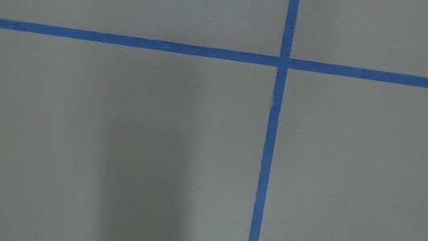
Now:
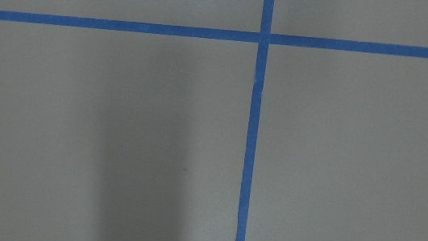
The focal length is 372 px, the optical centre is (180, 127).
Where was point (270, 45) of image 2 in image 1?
[289, 70]
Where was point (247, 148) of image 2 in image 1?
[261, 170]
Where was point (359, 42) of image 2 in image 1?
[375, 71]
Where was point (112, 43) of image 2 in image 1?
[132, 59]
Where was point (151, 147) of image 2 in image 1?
[166, 164]
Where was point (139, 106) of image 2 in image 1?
[156, 123]
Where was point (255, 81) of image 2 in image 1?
[273, 104]
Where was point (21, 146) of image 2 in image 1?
[36, 157]
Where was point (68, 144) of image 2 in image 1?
[83, 157]
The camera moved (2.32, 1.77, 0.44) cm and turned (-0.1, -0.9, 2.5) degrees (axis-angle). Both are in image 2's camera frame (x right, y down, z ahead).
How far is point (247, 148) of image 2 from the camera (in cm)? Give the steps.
Match in image 1: (261, 170)
Lens distortion: small
With the camera's turn undone = (261, 170) rotated by (0.1, 0.9, -2.5) degrees = (269, 166)
Shift in x = 269 − 247 = 22 px
Pixels from centre = 269 − 180 = 89 px
Depth = (focal length × move right − pixels from centre × move ahead) ÷ shift = (372 × 2.32 − 89 × 0.44) ÷ 22 = (863.04 − 39.16) ÷ 22 = 823.88 ÷ 22 = 37.4 cm
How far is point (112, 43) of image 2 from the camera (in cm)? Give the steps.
Match in image 1: (132, 59)
Lens distortion: small
With the camera's turn undone = (132, 59) rotated by (0.1, 0.9, -2.5) degrees = (135, 60)
Shift in x = 135 − 112 = 23 px
Pixels from centre = 135 − 180 = -45 px
Depth = (focal length × move right − pixels from centre × move ahead) ÷ shift = (372 × 2.32 − (-45) × 0.44) ÷ 23 = (863.04 − (-19.8)) ÷ 23 = 882.84 ÷ 23 = 38.4 cm
